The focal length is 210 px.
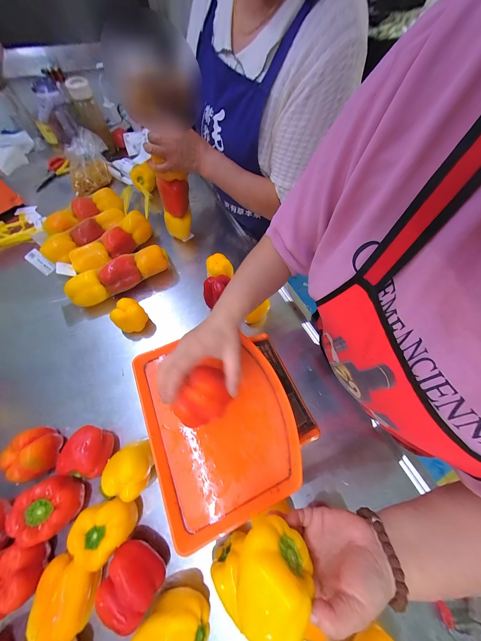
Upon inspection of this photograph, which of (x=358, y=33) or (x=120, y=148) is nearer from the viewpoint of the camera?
(x=358, y=33)

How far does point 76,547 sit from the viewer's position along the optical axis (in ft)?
1.004

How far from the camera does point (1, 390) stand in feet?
2.057

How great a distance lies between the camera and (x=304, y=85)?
0.359 m

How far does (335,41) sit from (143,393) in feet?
2.067

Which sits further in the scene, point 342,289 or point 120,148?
point 120,148

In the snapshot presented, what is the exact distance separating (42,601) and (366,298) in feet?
1.915

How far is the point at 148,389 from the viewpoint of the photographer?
14.41 inches

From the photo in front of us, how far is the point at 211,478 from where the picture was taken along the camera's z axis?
316mm

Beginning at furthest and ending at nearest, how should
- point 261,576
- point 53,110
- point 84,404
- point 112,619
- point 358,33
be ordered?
point 53,110 → point 84,404 → point 358,33 → point 112,619 → point 261,576

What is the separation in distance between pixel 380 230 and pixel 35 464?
2.041 ft

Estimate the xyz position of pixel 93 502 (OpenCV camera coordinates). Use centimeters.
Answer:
(-28.2, 34.9, 40.7)

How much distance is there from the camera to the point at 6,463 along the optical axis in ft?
1.223

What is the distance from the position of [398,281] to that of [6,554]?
0.644 metres

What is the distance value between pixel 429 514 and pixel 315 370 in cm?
34.3

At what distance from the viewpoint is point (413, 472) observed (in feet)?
1.386

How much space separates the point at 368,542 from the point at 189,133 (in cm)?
73.3

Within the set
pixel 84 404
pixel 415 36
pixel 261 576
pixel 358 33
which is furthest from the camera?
pixel 84 404

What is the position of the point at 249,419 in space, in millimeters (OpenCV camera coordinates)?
(15, 163, 347)

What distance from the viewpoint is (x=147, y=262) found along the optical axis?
1.882 feet

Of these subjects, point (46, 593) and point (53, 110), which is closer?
point (46, 593)

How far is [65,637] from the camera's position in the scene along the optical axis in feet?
0.920

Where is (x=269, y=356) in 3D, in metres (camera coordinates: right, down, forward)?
(0.067, 0.082, 0.479)
